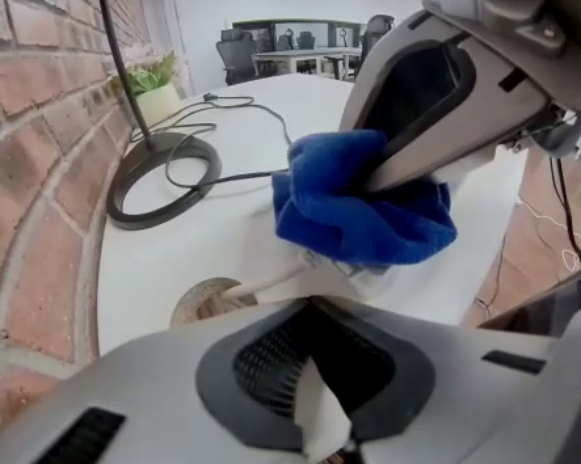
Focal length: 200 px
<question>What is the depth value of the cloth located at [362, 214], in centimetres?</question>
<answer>~9.2 cm</answer>
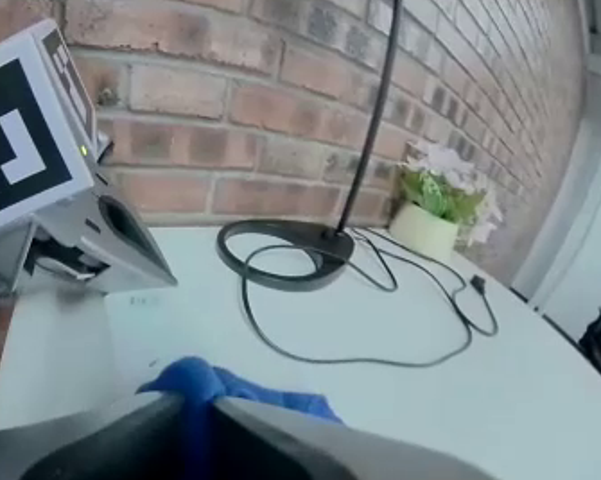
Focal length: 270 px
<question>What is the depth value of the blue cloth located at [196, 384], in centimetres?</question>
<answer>~9.8 cm</answer>
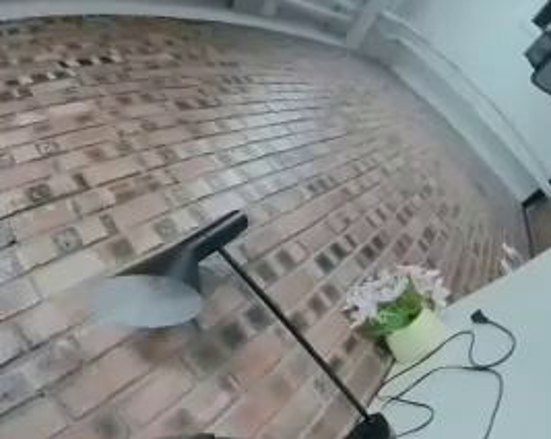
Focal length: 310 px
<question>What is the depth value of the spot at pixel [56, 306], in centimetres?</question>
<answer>~38.0 cm</answer>
